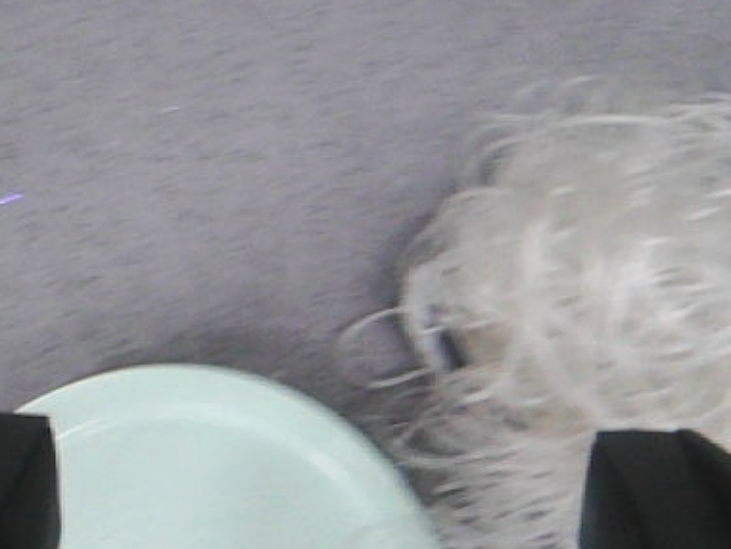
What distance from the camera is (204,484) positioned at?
1.064 feet

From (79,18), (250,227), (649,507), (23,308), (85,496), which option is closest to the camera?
(649,507)

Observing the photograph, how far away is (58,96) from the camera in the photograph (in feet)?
1.27

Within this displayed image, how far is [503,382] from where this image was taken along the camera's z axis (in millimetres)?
325

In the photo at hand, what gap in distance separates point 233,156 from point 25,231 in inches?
3.44

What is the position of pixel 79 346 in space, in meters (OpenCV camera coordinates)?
(-0.105, 0.026, 0.343)

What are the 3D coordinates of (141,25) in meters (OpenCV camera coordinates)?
(-0.099, -0.109, 0.410)

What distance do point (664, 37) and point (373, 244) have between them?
0.17 metres

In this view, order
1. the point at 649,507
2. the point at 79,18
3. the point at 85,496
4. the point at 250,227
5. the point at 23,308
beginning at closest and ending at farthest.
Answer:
1. the point at 649,507
2. the point at 85,496
3. the point at 23,308
4. the point at 250,227
5. the point at 79,18

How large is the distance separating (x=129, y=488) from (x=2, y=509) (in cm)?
24.3

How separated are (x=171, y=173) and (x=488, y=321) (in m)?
0.14

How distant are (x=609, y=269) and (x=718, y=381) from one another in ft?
0.17

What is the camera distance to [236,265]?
366mm

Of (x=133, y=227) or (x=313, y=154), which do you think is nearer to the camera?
(x=133, y=227)

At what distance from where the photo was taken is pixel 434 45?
0.42 metres

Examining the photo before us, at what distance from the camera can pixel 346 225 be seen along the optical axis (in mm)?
378

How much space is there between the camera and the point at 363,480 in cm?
32.7

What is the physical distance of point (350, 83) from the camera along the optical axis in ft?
1.34

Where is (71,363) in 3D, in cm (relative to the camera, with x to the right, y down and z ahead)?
(-10.7, 3.2, 34.0)

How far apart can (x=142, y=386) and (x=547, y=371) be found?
5.52 inches

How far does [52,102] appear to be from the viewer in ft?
1.26

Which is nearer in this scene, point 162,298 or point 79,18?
point 162,298

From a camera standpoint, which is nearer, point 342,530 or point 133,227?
point 342,530
